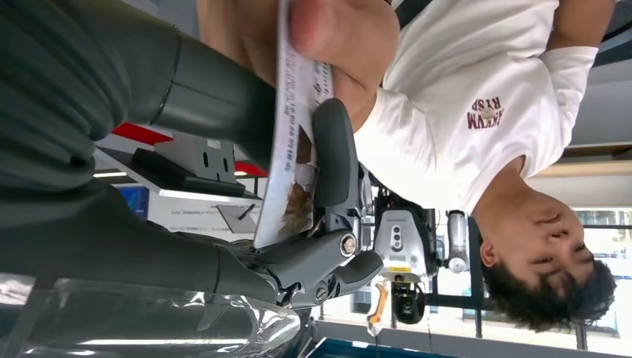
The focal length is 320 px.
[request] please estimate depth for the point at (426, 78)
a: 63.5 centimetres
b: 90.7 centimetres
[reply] a: 63.5 centimetres
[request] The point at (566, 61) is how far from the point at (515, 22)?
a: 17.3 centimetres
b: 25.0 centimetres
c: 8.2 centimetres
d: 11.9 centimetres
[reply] a: 17.3 centimetres
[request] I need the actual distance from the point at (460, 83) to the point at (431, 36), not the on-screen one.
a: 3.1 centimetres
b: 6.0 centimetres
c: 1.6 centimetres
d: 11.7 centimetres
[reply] d: 11.7 centimetres
